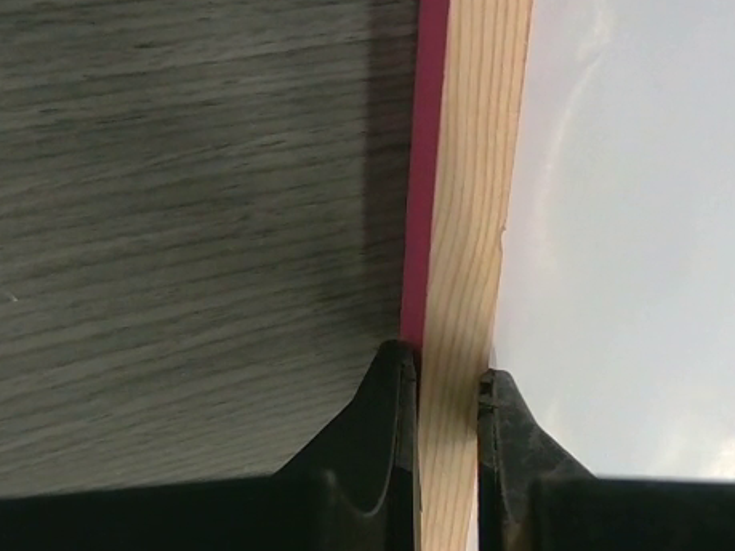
**Estimate how far from the lens the spot at <449, 321> is. Give it in centimetres.**
In camera coordinates, the spot at <449, 321> has a depth of 13.2 cm.

**Estimate how far from the lens the spot at <96, 181> is. Give it in centimetres.**
In camera coordinates, the spot at <96, 181> has a depth of 13.2 cm.

**Estimate how far from the lens the spot at <695, 68> is. Give it in centimetres.**
In camera coordinates, the spot at <695, 68> has a depth of 13.4 cm.

**Estimate how far from the lens the spot at <670, 309> is. Give it in centimetres.**
In camera coordinates, the spot at <670, 309> has a depth of 16.0 cm.

**Estimate how far from the lens the spot at <639, 176> is. Give it in centimetres.**
In camera coordinates, the spot at <639, 176> has a depth of 14.3 cm.

